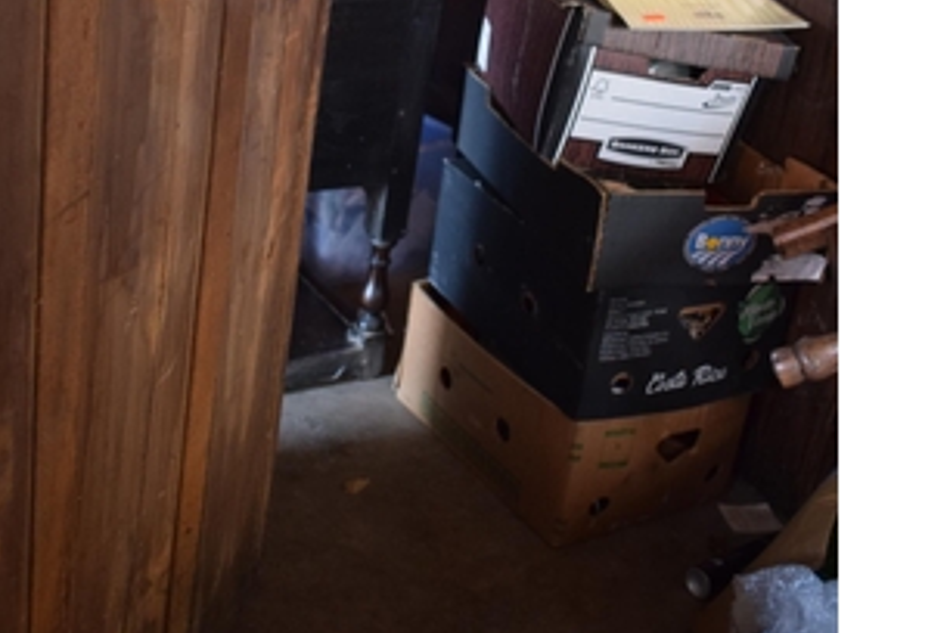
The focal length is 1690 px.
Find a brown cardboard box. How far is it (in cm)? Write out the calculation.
Location: (554, 442)
Edge pixels: (398, 373), (715, 494)
Apparent span = sqrt((715 - 398)**2 + (494 - 373)**2) = 339 px
True span ~ 54.0 cm
Depth = focal length * true span / apparent span = 1690 * 54.0 / 339 = 269.2 cm
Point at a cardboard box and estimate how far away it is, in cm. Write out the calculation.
Location: (634, 215)
Edge pixels: (457, 147), (836, 203)
Apparent span = sqrt((836 - 457)**2 + (203 - 147)**2) = 383 px
True span ~ 56.6 cm
Depth = focal length * true span / apparent span = 1690 * 56.6 / 383 = 249.7 cm
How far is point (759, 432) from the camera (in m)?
2.80
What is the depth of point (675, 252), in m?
2.48
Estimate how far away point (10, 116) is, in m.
1.50
